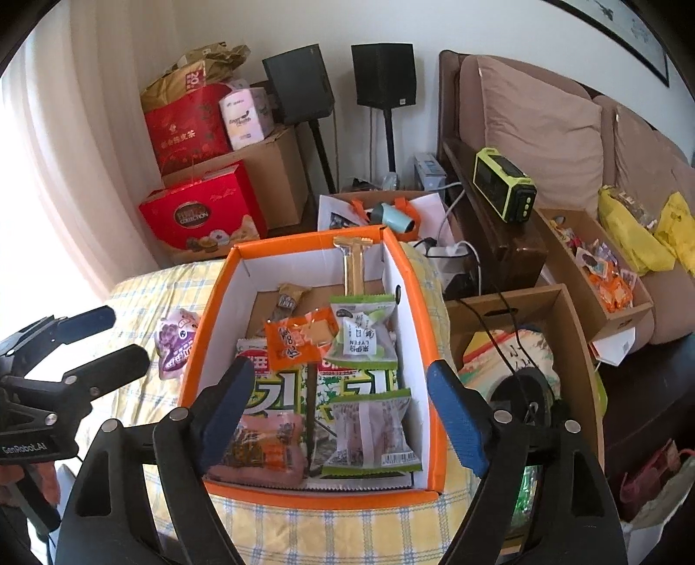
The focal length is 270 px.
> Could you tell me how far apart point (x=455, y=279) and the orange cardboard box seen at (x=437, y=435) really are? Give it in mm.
419 mm.
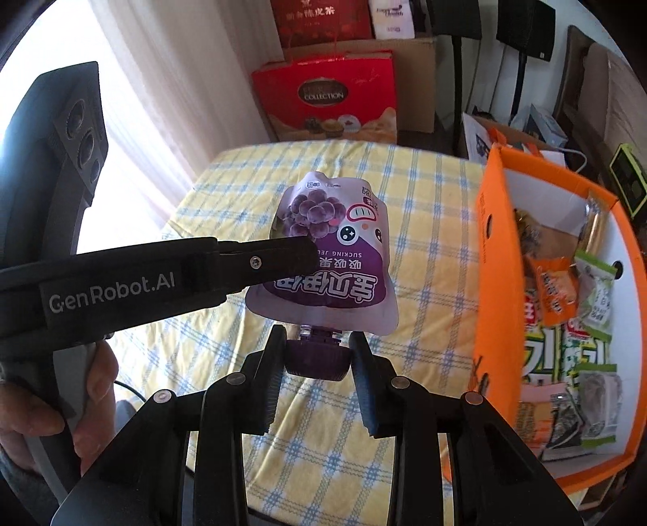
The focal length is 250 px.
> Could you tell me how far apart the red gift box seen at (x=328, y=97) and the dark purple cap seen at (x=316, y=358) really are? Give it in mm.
551 mm.
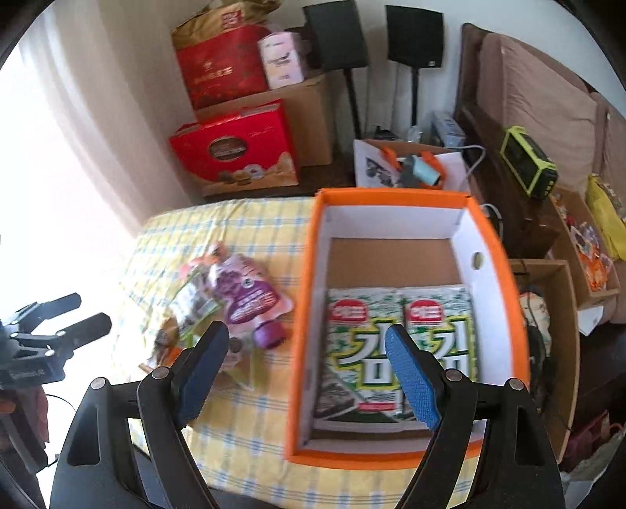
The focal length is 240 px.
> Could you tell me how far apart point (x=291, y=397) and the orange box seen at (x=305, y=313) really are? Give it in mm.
62 mm.
